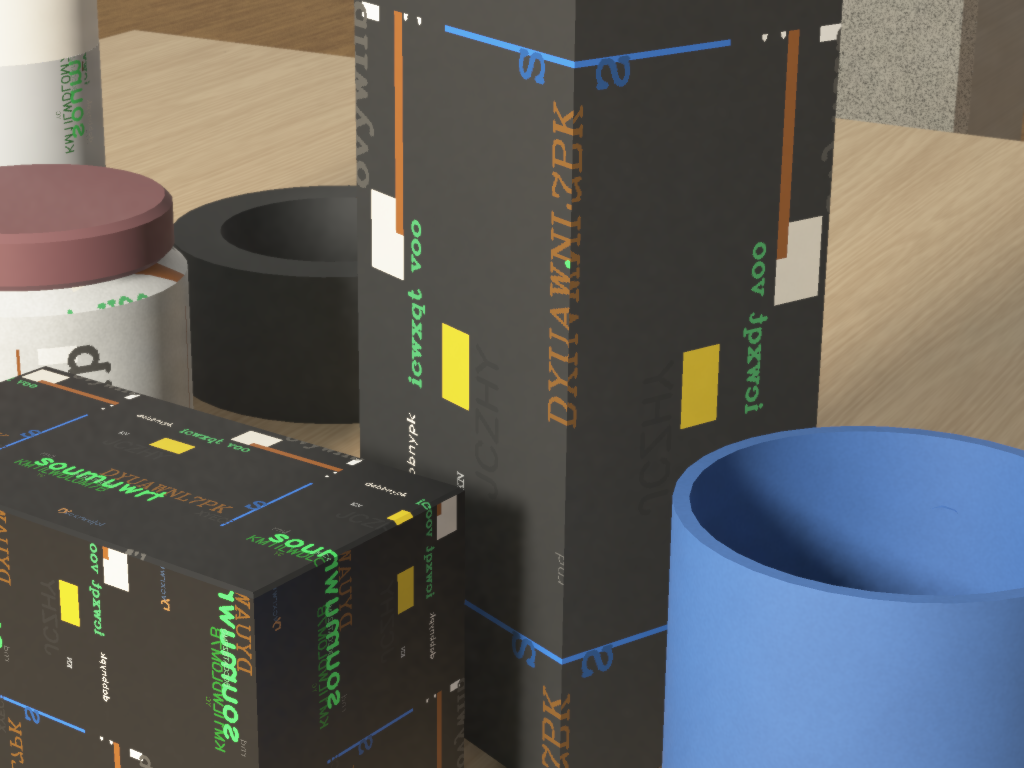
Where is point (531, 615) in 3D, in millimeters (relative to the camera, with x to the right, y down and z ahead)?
(4, 49, 480)

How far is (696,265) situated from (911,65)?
6.719ft

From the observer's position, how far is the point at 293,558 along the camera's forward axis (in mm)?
419

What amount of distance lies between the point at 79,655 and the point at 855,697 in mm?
156

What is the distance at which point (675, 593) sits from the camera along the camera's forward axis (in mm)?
402

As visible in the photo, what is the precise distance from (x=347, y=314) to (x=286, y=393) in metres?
0.03

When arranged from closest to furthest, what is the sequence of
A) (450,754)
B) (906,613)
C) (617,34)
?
1. (906,613)
2. (617,34)
3. (450,754)

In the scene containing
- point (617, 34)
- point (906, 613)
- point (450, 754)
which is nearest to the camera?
point (906, 613)

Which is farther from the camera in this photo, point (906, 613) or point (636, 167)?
point (636, 167)

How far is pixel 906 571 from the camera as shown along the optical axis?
1.463ft

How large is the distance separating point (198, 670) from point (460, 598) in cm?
6.4

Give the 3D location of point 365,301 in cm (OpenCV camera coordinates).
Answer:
(-3.3, -1.9, 51.0)

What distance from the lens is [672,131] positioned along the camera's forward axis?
0.45 metres

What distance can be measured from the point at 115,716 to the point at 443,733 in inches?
2.73

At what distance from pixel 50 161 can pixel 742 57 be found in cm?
25.3

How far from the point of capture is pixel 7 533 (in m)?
0.44

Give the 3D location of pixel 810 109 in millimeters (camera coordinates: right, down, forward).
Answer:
(63, -58, 471)

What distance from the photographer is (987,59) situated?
3.03 metres

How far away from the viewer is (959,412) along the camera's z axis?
0.72 m

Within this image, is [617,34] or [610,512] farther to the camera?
[610,512]

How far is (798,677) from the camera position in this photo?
1.233ft

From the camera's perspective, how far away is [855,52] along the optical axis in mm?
2473
